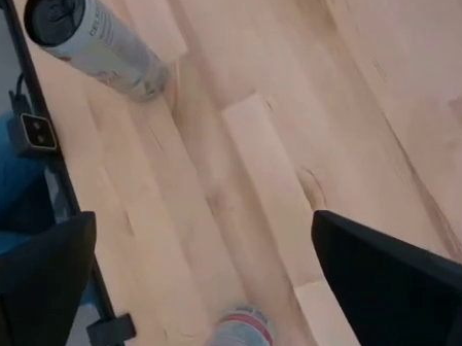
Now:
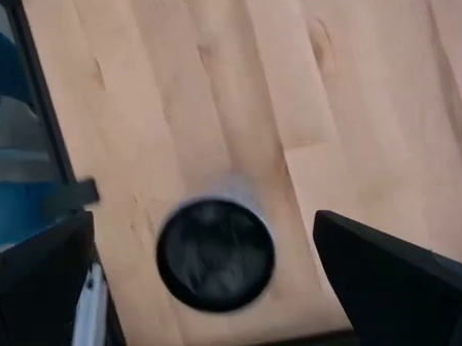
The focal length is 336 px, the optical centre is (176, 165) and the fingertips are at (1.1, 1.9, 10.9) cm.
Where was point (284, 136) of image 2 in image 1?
[292, 273]
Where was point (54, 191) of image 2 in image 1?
[98, 327]
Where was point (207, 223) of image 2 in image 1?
out of view
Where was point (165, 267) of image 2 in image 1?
out of view
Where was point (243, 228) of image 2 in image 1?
out of view
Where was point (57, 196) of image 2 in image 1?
[101, 330]
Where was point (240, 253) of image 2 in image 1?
out of view
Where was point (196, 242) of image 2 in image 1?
out of view
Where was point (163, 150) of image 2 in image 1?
[186, 288]
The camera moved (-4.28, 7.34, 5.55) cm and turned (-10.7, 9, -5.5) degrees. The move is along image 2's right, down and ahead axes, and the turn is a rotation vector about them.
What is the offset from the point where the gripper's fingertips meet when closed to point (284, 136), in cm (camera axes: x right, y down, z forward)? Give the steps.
Same point in image 1: (292, 273)
Lens distortion: small
Corrected for the turn = (292, 273) rotated by (10.7, -9, 5.5) degrees = (225, 211)
Parallax in y = 211 - 136 = 75 px
Pixels from centre = 211 - 165 = 46 px
Depth = (focal length * move down - pixels from centre * move ahead) / parallax = (336 * 7.34 - 46 * 5.55) / 75 = (2466.24 - 255.3) / 75 = 2210.94 / 75 = 29.5 cm
Right of the camera = (x - centre x) * depth / focal length = (284 - 176) * 29.5 / 336 = 9.5 cm
Down from the camera = (y - centre y) * depth / focal length = (136 - 165) * 29.5 / 336 = -2.5 cm
From the fingertips = (right, down, depth) - fingertips = (9.5, -2.5, 29.5) - (1.1, 1.9, 10.9) = (8.4, -4.4, 18.6) cm
Between the fingers? no
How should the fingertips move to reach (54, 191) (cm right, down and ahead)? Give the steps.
Same point in image 1: (98, 327)
Lens distortion: small
Corrected for the turn = (98, 327) rotated by (10.7, -9, 5.5) degrees = (35, 251)
Parallax in y = 251 - 191 = 60 px
Pixels from centre = 251 - 165 = 86 px
Depth = (focal length * move down - pixels from centre * move ahead) / parallax = (336 * 7.34 - 86 * 5.55) / 60 = (2466.24 - 477.3) / 60 = 1988.94 / 60 = 33.1 cm
Right of the camera ≈ -12.2 cm
Down from the camera ≈ 2.5 cm
From the fingertips = (right, down, depth) - fingertips = (-12.2, 2.5, 33.1) - (1.1, 1.9, 10.9) = (-13.3, 0.6, 22.2) cm
Between the fingers? no
